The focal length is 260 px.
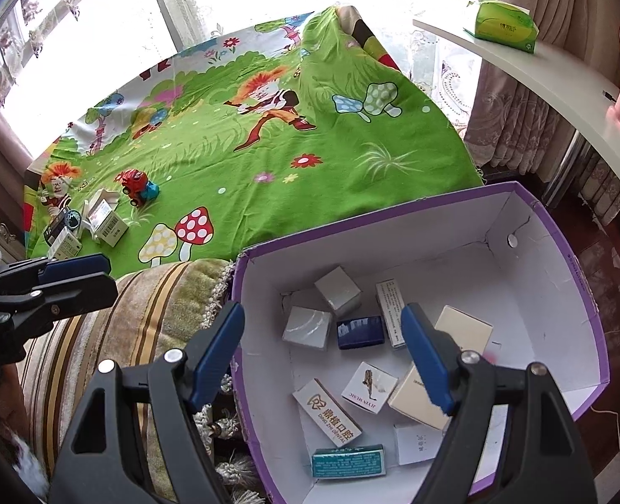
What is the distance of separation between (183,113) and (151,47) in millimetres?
317

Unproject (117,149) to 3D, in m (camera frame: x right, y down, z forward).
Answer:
(-0.501, -0.250, 0.485)

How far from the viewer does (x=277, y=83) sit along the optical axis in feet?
1.360

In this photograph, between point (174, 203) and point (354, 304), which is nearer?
point (354, 304)

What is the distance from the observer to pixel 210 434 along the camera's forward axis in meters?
0.128

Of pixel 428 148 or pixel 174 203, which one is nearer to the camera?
pixel 428 148

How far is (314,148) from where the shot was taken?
0.959 feet

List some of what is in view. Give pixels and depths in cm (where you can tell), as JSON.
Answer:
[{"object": "cream carton", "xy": [466, 324], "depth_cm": 17.7}, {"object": "green tissue pack", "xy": [504, 24]}, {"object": "purple box", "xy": [571, 267]}, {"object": "dark blue box", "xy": [359, 331], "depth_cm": 25.8}, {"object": "white shelf", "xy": [549, 74]}]

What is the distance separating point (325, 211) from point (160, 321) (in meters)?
0.169

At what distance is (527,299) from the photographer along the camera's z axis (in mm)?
222

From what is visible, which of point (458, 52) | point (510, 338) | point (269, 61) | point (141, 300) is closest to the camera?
point (141, 300)

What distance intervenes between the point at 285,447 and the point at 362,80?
1.448 ft

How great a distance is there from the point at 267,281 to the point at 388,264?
0.462ft

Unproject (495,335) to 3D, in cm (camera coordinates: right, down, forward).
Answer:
(21.5, 10.3, 23.4)

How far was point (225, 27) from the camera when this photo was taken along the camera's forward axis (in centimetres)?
45.7

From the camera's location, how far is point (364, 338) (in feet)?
0.837

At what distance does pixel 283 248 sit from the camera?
22.9 centimetres

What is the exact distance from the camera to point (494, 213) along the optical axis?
24.3cm
